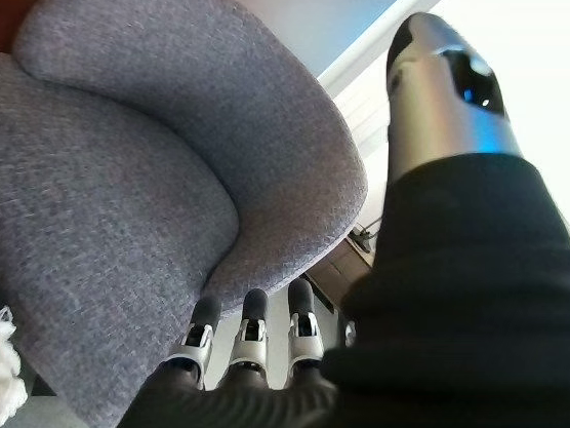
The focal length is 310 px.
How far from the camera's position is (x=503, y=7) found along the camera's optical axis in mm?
1468

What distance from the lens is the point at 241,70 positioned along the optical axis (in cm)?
87.3

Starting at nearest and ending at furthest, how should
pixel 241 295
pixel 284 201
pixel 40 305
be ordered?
pixel 40 305
pixel 241 295
pixel 284 201

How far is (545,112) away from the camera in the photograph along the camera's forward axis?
5.586 ft

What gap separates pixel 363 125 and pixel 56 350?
1.857 metres

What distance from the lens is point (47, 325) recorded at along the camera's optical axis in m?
0.395

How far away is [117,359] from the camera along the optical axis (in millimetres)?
396

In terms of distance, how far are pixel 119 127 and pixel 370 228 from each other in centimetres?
181.6

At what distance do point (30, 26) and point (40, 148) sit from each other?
0.805 feet

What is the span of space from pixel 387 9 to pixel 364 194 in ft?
2.053

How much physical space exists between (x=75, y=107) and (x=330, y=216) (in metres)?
0.535

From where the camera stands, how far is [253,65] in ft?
2.900

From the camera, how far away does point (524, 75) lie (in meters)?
1.645

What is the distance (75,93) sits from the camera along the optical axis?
0.636 m

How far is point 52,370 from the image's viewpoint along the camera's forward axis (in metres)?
0.414

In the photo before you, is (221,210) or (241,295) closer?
(241,295)

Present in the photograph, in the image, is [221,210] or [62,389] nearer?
[62,389]

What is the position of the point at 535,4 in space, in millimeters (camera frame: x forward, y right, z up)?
(1446, 1118, 935)

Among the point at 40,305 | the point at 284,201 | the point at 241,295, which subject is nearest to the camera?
the point at 40,305

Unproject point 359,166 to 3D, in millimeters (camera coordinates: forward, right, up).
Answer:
(807, 189, 119)

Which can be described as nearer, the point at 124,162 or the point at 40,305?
the point at 40,305

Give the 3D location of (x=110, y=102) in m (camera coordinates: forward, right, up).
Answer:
(0.719, -0.398, 0.255)

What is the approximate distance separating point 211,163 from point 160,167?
244mm
